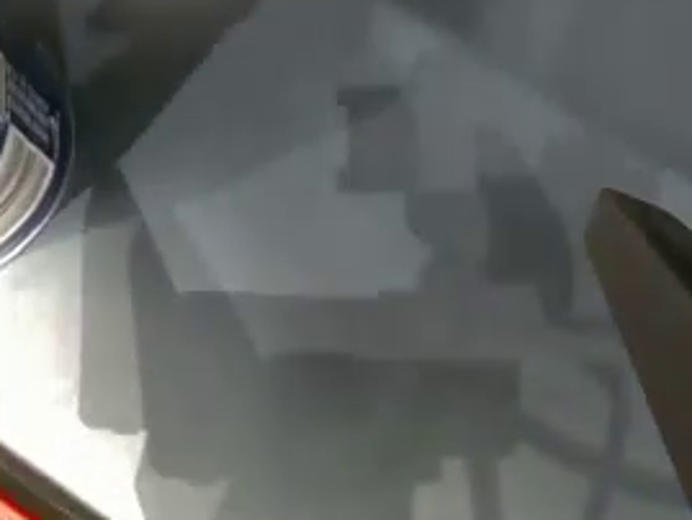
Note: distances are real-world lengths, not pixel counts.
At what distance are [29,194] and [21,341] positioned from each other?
4.1cm

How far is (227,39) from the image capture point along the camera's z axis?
21.8 centimetres

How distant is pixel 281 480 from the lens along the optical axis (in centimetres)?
20.3

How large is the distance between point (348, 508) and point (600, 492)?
2.30 inches

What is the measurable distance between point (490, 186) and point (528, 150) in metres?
0.01

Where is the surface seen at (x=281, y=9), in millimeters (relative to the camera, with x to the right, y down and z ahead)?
(-17, -67, 222)

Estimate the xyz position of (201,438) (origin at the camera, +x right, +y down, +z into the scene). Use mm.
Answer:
(-35, 43, 202)

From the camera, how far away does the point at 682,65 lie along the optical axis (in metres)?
0.23

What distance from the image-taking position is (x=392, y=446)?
0.674 feet

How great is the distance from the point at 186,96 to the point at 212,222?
3.5cm

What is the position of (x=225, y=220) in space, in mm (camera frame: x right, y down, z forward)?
(-31, -10, 210)

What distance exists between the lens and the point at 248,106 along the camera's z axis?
0.708 feet

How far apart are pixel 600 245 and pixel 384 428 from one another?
9.2cm

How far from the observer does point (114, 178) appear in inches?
8.22

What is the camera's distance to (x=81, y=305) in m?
0.20

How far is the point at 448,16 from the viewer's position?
226 millimetres

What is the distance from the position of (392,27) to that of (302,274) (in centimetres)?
7.0

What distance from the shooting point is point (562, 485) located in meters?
0.21
